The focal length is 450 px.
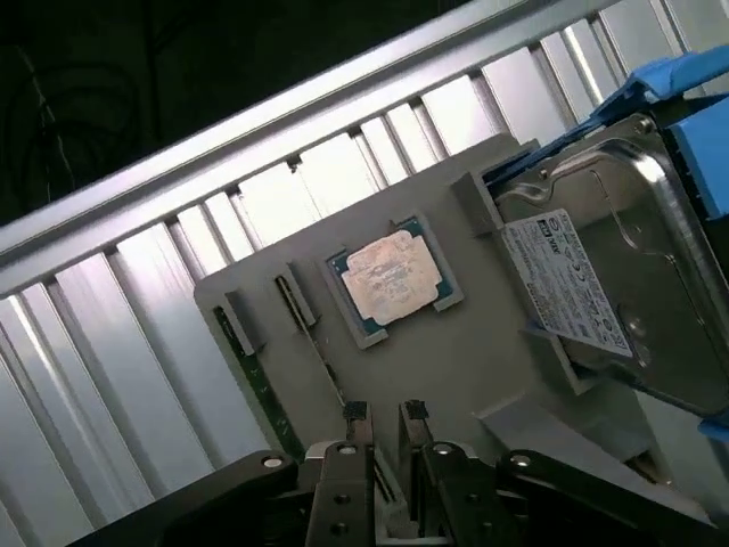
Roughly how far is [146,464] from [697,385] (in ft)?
0.903

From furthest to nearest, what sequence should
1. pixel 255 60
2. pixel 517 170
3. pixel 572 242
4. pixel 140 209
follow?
pixel 255 60 > pixel 140 209 > pixel 517 170 > pixel 572 242

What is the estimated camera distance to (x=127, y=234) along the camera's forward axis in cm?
26.1

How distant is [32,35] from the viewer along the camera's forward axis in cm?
104.9

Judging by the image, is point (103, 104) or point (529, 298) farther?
point (103, 104)

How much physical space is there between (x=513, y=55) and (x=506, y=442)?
0.719ft

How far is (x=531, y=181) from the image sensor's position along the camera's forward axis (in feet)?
0.608

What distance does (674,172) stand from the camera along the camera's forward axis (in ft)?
0.371

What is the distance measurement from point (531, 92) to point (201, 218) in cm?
21.0

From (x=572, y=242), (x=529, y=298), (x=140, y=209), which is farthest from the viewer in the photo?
(x=140, y=209)

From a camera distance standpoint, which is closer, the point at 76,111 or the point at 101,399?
the point at 101,399

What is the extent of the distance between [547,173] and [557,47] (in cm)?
14.7

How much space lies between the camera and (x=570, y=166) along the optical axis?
0.149 metres

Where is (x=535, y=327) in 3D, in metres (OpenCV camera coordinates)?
(0.096, 0.027, 0.249)

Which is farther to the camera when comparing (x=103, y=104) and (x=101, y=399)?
(x=103, y=104)

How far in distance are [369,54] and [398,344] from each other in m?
0.169

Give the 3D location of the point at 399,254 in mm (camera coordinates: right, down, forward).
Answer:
(19, -13, 244)

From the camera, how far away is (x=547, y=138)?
26.7 cm

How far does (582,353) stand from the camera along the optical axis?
0.676ft

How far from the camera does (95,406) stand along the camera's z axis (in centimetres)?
26.2

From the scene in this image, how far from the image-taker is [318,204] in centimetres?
26.4

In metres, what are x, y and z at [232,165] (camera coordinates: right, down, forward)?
(-0.076, -0.066, 0.262)

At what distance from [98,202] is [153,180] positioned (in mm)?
34
